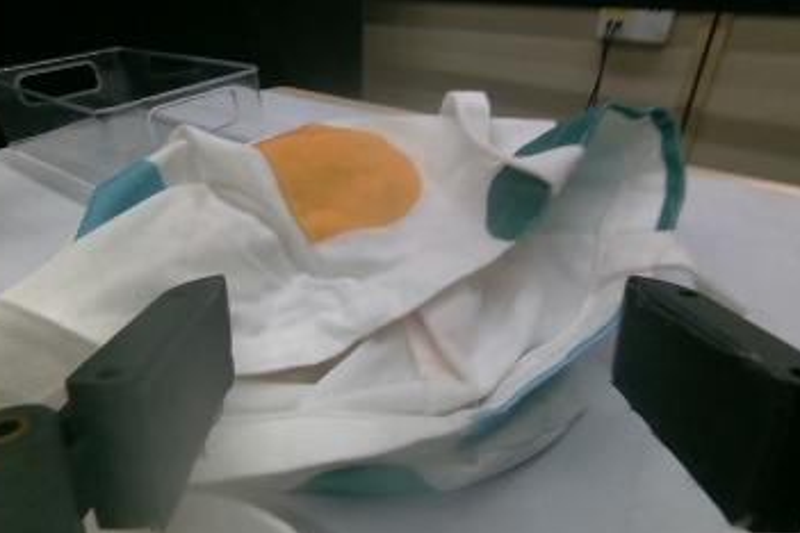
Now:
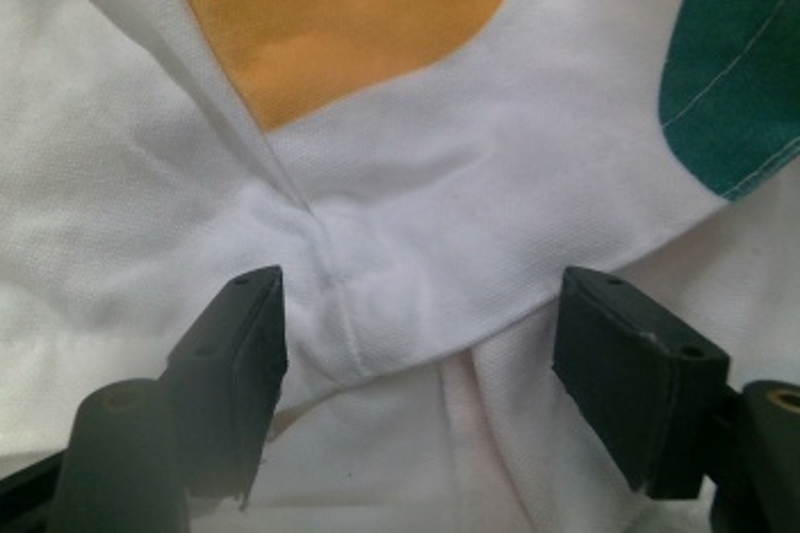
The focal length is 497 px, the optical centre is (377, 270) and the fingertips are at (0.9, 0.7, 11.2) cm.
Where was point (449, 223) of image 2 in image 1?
[403, 270]
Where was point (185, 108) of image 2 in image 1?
[271, 236]
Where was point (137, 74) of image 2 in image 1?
[249, 222]
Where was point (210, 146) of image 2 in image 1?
[280, 256]
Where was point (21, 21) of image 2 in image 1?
[193, 201]
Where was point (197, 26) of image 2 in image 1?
[284, 200]
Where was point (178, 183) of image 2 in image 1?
[264, 271]
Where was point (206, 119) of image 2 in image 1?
[280, 242]
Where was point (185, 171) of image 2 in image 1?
[267, 266]
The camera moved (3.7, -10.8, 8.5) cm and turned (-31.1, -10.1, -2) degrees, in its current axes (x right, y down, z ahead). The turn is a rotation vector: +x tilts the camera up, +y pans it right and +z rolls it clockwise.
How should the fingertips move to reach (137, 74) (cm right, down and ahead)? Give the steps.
Match in image 1: (249, 222)
Lens distortion: small
With the camera's turn undone = (249, 222) rotated by (31.1, 10.1, 2) degrees = (330, -97)
Shift in x = 330 − 137 = 193 px
Pixels from centre = 330 − 377 = -47 px
Depth = (focal length × move right − pixels from centre × move ahead) / shift = (497 × 3.7 − (-47) × 8.5) / 193 = (1838.9 − (-399.5)) / 193 = 2238.4 / 193 = 11.6 cm
Right of the camera = (x − centre x) × depth / focal length = (137 − 377) × 11.6 / 497 = -5.6 cm
Down from the camera = (y − centre y) × depth / focal length = (74 − 270) × 11.6 / 497 = -4.6 cm
From the fingertips = (right, down, depth) − fingertips = (-5.6, -4.6, 11.6) − (0.9, 0.7, 11.2) = (-6.5, -5.3, 0.4) cm
Would the fingertips close on that exact spot? no
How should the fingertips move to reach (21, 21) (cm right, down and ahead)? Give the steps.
Match in image 1: (193, 201)
Lens distortion: small
With the camera's turn undone = (193, 201) rotated by (31.1, 10.1, 2) degrees = (263, -125)
Shift in x = 263 − 21 = 242 px
Pixels from centre = 263 − 377 = -114 px
Depth = (focal length × move right − pixels from centre × move ahead) / shift = (497 × 3.7 − (-114) × 8.5) / 242 = (1838.9 − (-969)) / 242 = 2807.9 / 242 = 11.6 cm
Right of the camera = (x − centre x) × depth / focal length = (21 − 377) × 11.6 / 497 = -8.3 cm
Down from the camera = (y − centre y) × depth / focal length = (21 − 270) × 11.6 / 497 = -5.8 cm
From the fingertips = (right, down, depth) − fingertips = (-8.3, -5.8, 11.6) − (0.9, 0.7, 11.2) = (-9.2, -6.5, 0.4) cm
Would the fingertips close on that exact spot? no
